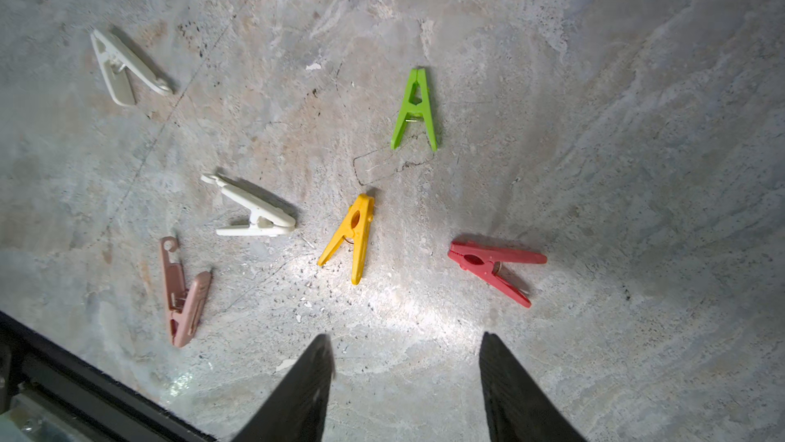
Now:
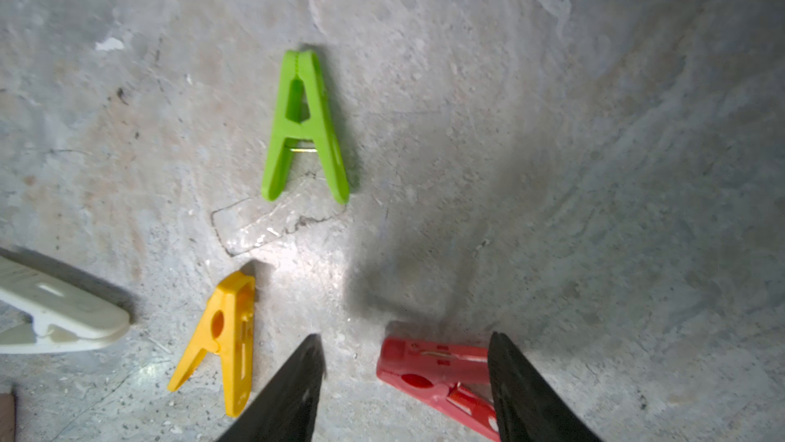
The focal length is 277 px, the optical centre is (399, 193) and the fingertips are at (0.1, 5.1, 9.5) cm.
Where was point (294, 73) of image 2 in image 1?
[415, 79]
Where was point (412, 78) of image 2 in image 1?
[477, 83]
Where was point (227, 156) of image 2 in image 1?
[368, 125]
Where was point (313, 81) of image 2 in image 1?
[425, 83]
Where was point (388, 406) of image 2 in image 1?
[450, 291]
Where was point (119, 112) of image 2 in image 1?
[311, 101]
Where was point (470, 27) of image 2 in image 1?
[510, 57]
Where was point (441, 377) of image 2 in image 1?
[488, 257]
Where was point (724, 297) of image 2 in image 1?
[676, 219]
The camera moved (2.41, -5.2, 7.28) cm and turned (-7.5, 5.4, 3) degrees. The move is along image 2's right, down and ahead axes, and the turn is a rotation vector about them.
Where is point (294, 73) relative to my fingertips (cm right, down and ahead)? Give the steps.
Same point in image 1: (415, 79)
Lens distortion: small
Without the rotation = (415, 79) rotated by (7.5, -5.4, -3) degrees = (382, 34)
Disparity in x = 382 − 294 = 88 px
Pixels from centre = 382 − 399 = -17 px
Depth = (focal length × move right − pixels from centre × move ahead) / disparity = (277 × 2.41 − (-17) × 7.28) / 88 = (667.57 − (-123.76)) / 88 = 791.33 / 88 = 9.0 cm
Right of the camera ≈ -3.4 cm
Down from the camera ≈ -3.6 cm
Offset = (right, down, depth) − fingertips = (-3.4, -3.6, 9.0) − (0.1, 5.1, 9.5) = (-3.5, -8.7, -0.5) cm
Would the fingertips close on that exact spot? no
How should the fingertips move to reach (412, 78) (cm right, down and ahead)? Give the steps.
Same point in image 1: (477, 83)
Lens distortion: small, but non-square pixels can throw off triangulation
Depth by eye ≈ 9.7 cm
Right of the camera ≈ 0.4 cm
Down from the camera ≈ -3.8 cm
Offset = (right, down, depth) − fingertips = (0.4, -3.8, 9.7) − (0.1, 5.1, 9.5) = (0.3, -8.9, 0.2) cm
Would the fingertips close on that exact spot? no
